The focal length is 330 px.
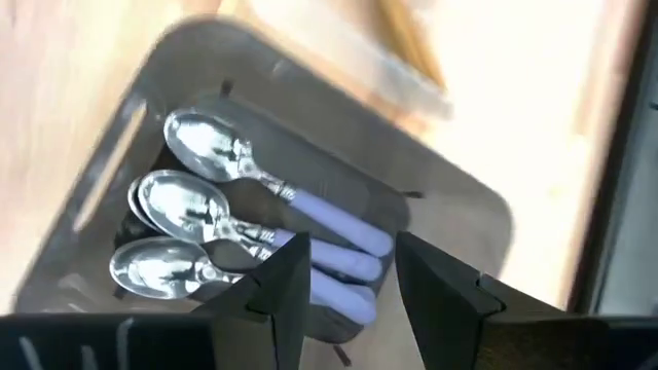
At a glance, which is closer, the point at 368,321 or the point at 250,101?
the point at 250,101

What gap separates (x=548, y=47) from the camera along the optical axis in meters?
0.305

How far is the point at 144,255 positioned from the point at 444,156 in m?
0.220

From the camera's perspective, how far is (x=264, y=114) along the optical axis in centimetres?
20.7

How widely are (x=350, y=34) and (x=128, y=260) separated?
0.193 m

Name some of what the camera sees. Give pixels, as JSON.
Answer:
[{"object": "dark grey tray", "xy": [452, 195]}]

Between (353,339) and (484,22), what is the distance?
0.893 ft

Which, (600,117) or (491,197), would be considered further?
(600,117)

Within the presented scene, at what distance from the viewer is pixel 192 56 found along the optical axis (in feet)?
0.627

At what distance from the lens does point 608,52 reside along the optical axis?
33.9 centimetres

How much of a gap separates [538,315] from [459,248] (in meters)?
0.145

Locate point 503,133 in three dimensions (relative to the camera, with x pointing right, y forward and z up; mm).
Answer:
(155, 290, 47)

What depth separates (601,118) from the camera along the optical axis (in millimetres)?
344

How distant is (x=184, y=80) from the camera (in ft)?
0.624

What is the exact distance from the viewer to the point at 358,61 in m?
0.231

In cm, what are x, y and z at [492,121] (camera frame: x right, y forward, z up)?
(14.3, 28.5, 5.6)

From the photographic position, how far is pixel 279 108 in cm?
21.1

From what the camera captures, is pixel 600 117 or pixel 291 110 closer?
pixel 291 110
